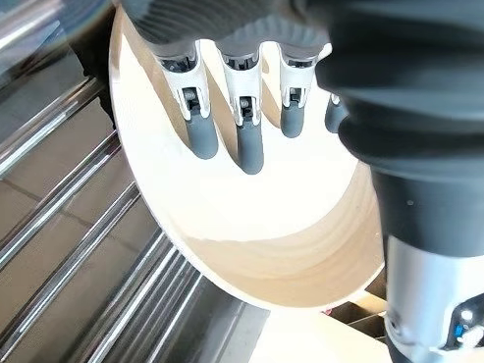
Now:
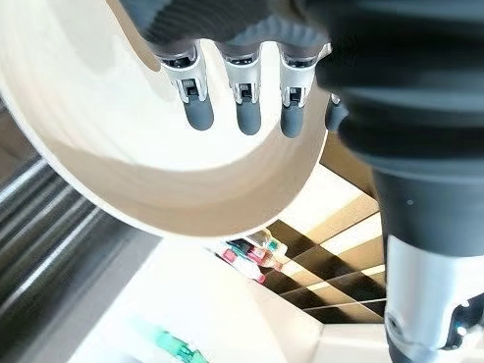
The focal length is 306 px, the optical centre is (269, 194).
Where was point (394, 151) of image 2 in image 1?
on the gripper
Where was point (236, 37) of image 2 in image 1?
on the gripper
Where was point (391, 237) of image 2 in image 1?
on the gripper
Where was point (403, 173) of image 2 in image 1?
on the gripper
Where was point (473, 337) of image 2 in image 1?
on the gripper
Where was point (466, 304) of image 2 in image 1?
on the gripper
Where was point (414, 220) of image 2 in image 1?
on the gripper
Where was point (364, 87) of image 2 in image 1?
on the gripper
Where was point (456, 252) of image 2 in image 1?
on the gripper
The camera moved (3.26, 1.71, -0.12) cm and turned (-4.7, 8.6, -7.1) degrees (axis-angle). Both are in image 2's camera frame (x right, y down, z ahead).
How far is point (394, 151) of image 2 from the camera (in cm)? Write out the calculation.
In image 1: it moves with the camera, so can't triangulate
Depth: about 5.8 cm
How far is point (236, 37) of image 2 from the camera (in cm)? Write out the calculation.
In image 1: it moves with the camera, so can't triangulate
Depth: about 8.8 cm
